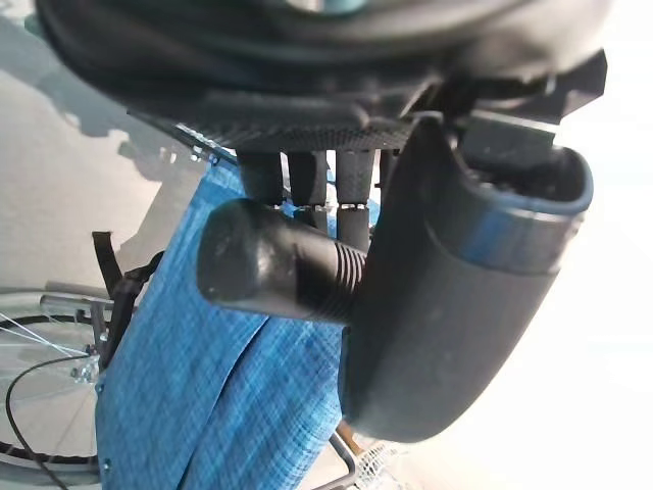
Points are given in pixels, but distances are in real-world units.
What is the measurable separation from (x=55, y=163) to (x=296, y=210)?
27.38 inches

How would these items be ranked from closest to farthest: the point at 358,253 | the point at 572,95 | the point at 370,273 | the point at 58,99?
the point at 572,95 → the point at 370,273 → the point at 358,253 → the point at 58,99

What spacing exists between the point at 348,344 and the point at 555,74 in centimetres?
7.3

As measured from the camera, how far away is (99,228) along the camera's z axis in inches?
26.68

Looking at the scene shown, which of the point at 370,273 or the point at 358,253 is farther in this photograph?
the point at 358,253

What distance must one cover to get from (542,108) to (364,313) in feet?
0.18

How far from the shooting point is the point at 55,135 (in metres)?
0.56

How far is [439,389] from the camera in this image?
6.8 centimetres

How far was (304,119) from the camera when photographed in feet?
0.22

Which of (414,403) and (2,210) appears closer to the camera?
(414,403)

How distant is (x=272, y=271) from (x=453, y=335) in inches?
1.82

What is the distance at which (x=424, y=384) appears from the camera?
69 millimetres

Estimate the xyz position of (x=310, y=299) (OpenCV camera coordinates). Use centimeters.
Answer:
(-0.9, 1.2, 8.9)

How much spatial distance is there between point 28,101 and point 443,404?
77.3cm

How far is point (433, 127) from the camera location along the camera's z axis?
0.06 meters

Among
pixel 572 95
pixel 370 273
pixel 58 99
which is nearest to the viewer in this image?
pixel 572 95

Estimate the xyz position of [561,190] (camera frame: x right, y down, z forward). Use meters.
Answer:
(0.036, -0.011, 0.050)

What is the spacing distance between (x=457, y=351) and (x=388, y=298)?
1.8 cm

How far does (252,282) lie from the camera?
7.8 centimetres

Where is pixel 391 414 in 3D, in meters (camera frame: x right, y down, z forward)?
(0.012, 0.038, 0.075)

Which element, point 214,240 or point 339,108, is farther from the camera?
point 214,240

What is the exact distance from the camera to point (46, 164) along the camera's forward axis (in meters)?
0.57

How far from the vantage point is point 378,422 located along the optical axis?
0.257ft
